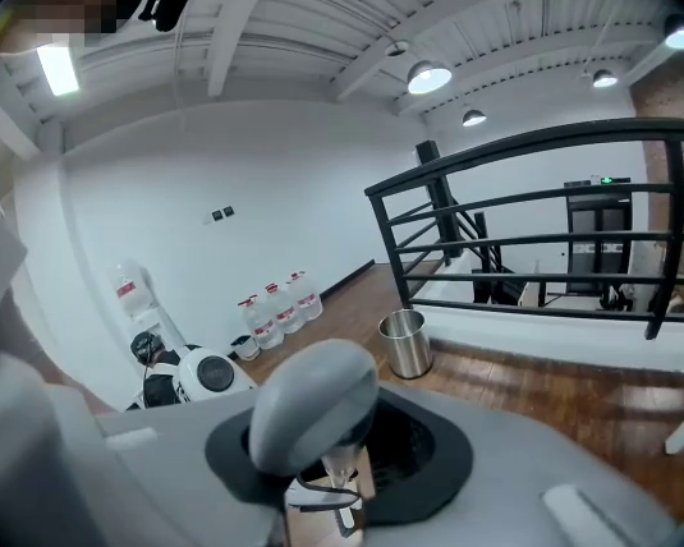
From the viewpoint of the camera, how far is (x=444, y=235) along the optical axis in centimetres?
171.0

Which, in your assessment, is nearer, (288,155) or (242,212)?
(242,212)

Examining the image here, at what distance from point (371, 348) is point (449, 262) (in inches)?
47.62

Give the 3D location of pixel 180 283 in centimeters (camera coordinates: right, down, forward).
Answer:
(-148.0, 7.3, 147.7)

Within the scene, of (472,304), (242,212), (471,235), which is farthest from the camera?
(471,235)

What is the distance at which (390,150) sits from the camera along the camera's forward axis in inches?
132.33

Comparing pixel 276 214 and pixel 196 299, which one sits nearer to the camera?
pixel 196 299

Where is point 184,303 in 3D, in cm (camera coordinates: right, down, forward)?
(-145.9, 26.4, 149.2)

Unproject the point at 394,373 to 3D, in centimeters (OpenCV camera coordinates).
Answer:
(29.8, 56.9, 99.3)

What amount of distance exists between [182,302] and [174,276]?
245mm

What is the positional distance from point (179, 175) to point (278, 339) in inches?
73.83

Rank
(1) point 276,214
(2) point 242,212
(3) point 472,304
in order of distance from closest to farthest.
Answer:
(3) point 472,304
(2) point 242,212
(1) point 276,214

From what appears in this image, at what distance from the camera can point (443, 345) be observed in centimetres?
104.3

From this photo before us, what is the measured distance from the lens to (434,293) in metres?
1.440

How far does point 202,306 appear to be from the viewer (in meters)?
1.600

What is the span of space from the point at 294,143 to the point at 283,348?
93.18 inches

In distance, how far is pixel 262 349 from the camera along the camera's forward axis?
176.9 cm

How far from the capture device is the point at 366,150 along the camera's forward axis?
115.51 inches

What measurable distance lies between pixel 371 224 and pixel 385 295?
148.7 centimetres

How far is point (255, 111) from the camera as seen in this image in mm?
1792

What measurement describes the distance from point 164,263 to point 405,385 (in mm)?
2108

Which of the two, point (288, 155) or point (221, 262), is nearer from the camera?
point (221, 262)

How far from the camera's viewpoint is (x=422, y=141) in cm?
426.3
